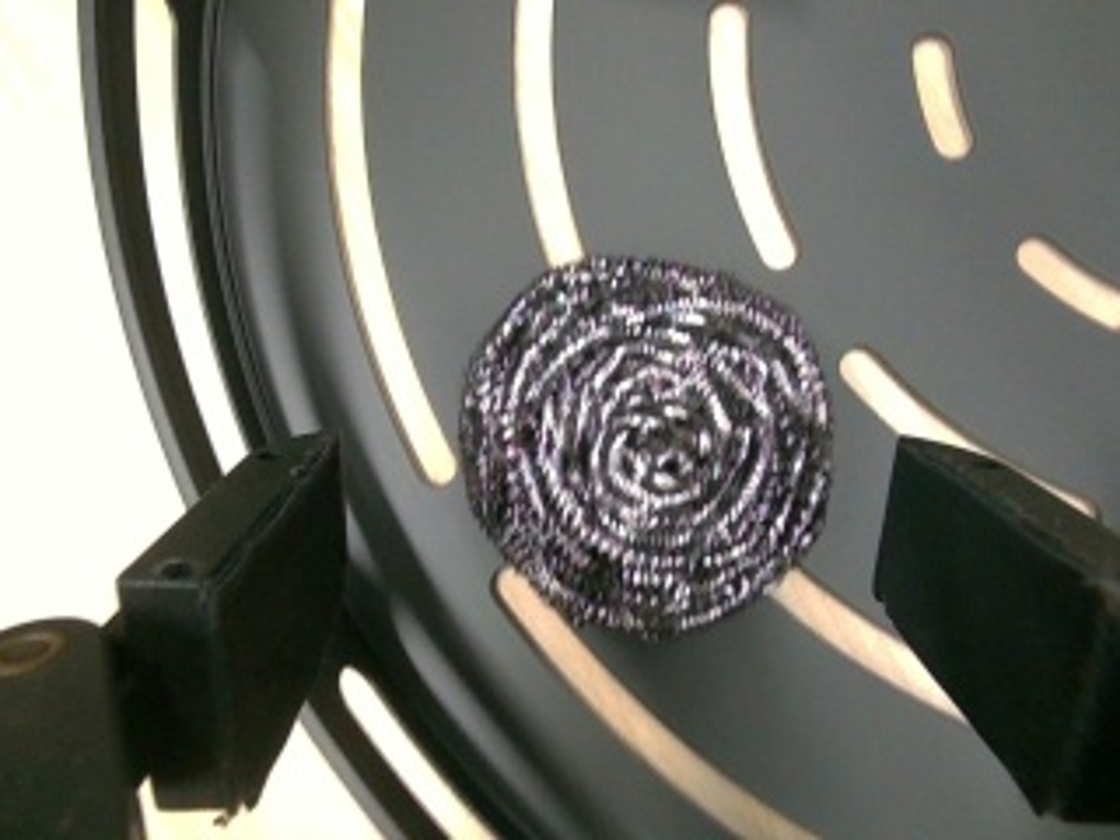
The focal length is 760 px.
If I'm looking through this camera, how far away is the round steel wool scourer, in centimetres? A rough figure will do. Tell me briefly. About 11 cm.
How far should the jaws open to grab the round steel wool scourer, in centimetres? A rough figure will do. Tell me briefly. Best guess: 6 cm.
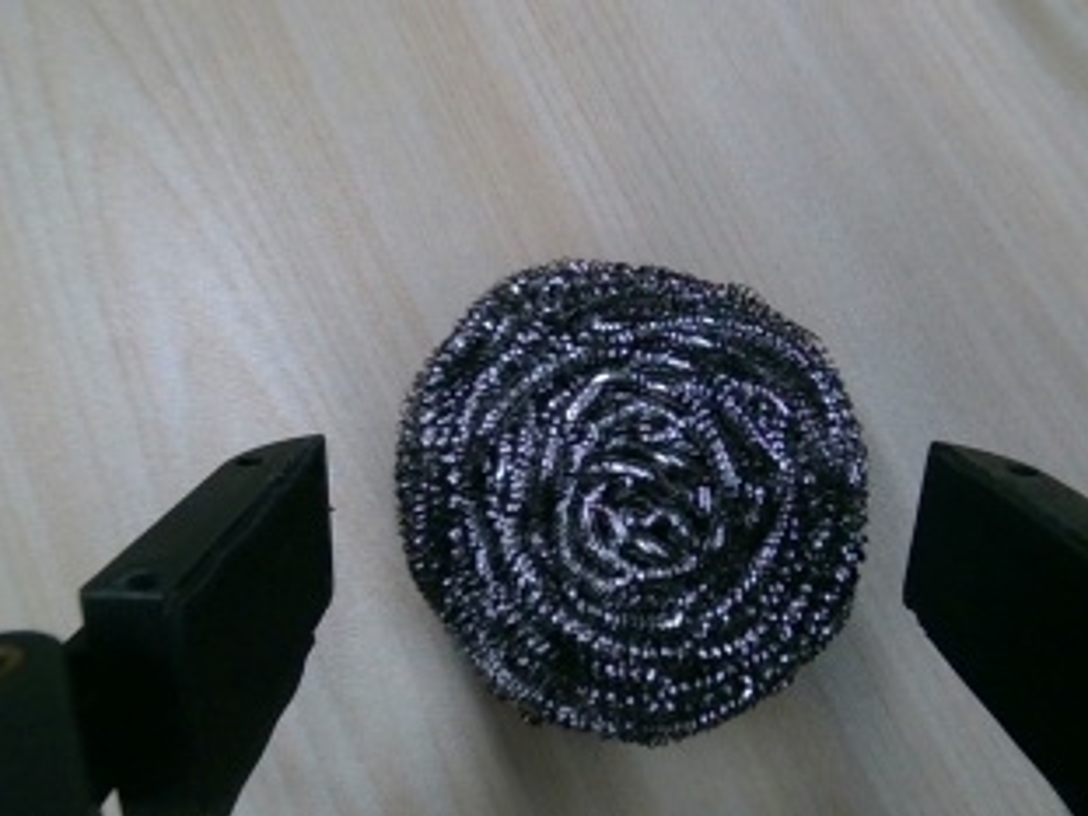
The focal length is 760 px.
If I'm looking through this camera, how far away is the round steel scourer, in centimetres? A rough figure will do. Tell me briefly. About 9 cm.
How far should the jaws open to grab the round steel scourer, in centimetres? A rough figure will do. Tell me briefly. Best guess: 6 cm.
